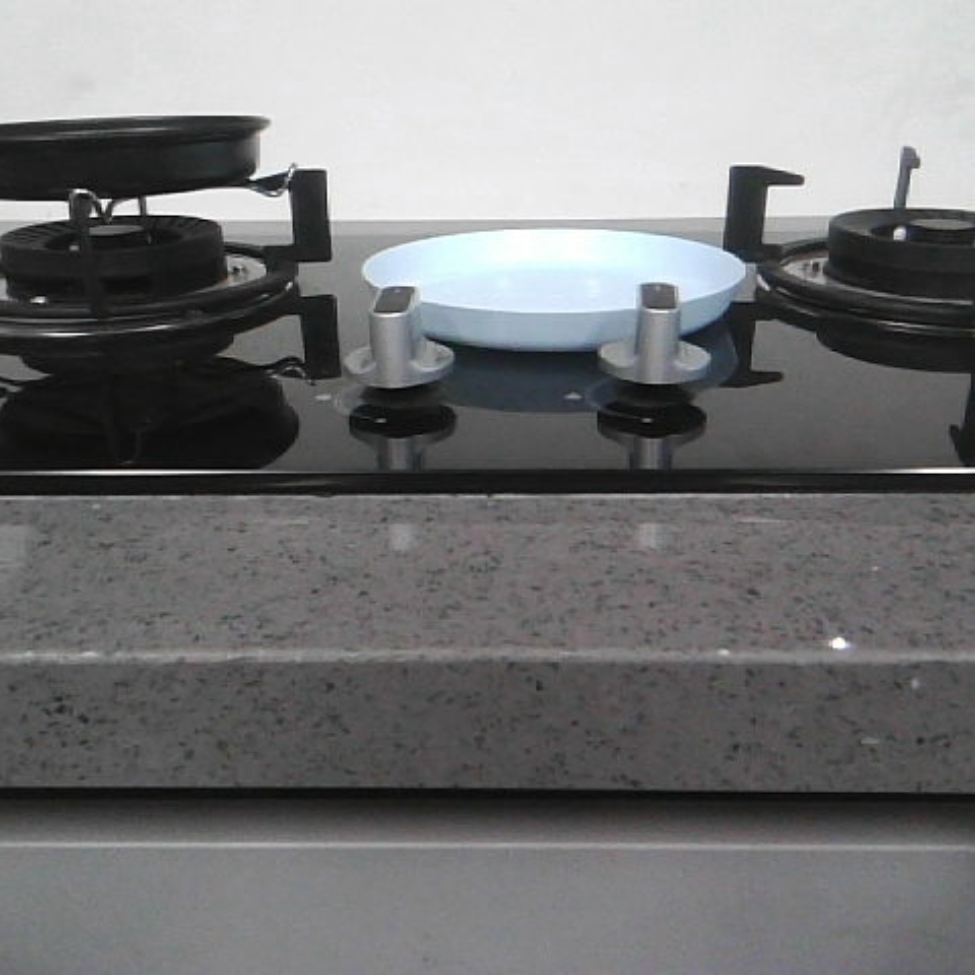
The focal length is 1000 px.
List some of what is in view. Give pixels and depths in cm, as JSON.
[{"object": "black glass cooktop", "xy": [512, 421], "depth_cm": 86.1}]
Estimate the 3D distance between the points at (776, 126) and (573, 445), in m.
0.30
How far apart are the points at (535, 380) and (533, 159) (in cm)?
40.9
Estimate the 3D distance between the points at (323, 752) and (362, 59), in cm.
63.8
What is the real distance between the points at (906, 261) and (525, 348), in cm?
20.1
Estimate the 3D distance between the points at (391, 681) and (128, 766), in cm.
7.1
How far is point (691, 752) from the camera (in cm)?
24.2
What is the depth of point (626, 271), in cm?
55.3
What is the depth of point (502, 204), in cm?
78.3
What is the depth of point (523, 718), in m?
0.24
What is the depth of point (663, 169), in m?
0.77
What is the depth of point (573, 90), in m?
0.75
